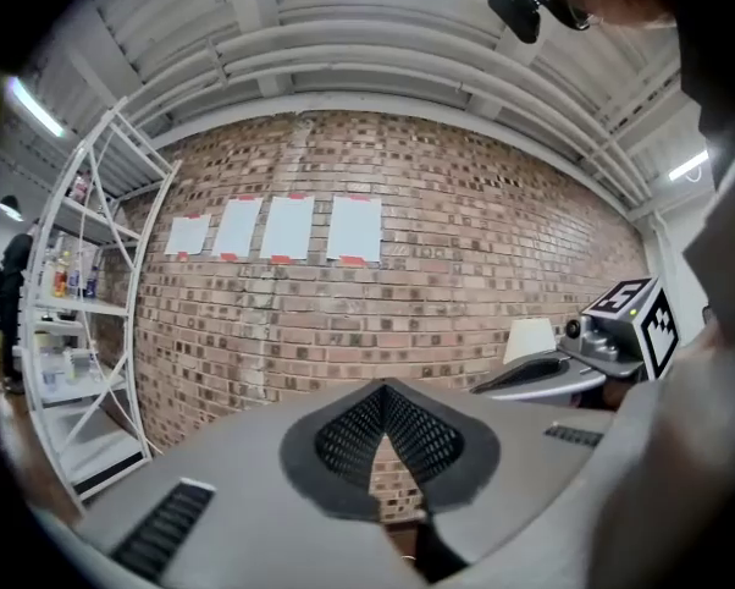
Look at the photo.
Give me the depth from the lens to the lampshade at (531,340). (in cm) Looks like 48.9 cm.
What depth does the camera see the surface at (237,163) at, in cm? Roughly 77.8 cm from the viewpoint.
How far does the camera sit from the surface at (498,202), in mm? Maybe 797 mm.
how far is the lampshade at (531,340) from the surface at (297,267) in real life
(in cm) It's about 90.9 cm.
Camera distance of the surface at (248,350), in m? Somewhere near 0.657 m.
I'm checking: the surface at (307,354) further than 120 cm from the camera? No
